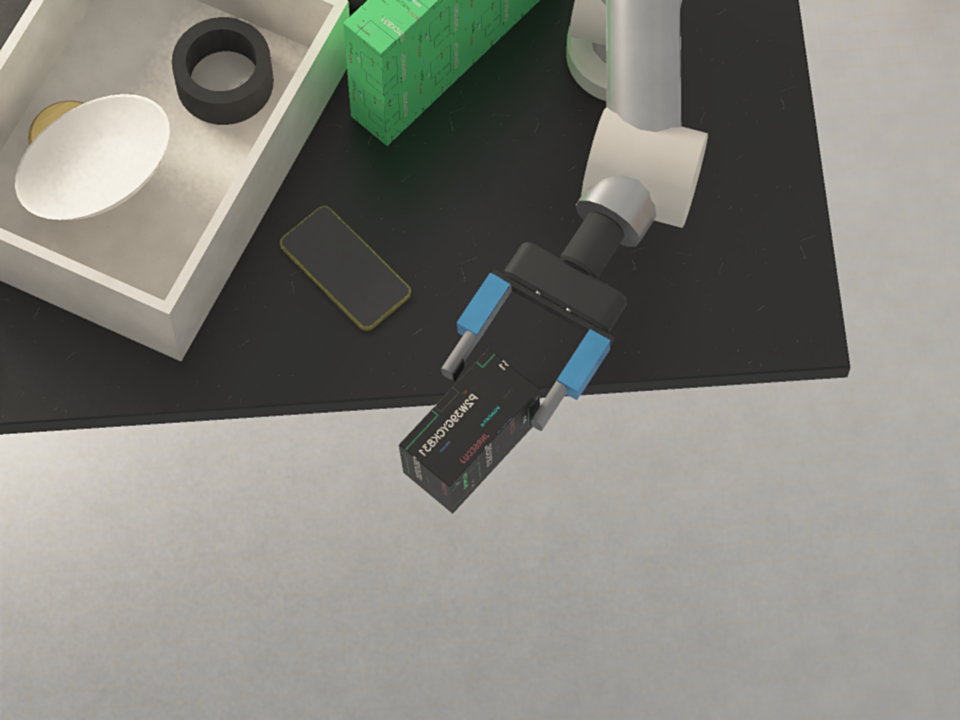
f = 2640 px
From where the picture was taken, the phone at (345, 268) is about 2.78 m away.
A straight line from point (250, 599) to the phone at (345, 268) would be 0.87 m long.
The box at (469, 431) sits 2.44 m from the camera.
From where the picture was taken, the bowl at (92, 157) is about 2.79 m away.
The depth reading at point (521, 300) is 2.78 m.
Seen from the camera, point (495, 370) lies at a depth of 2.46 m.
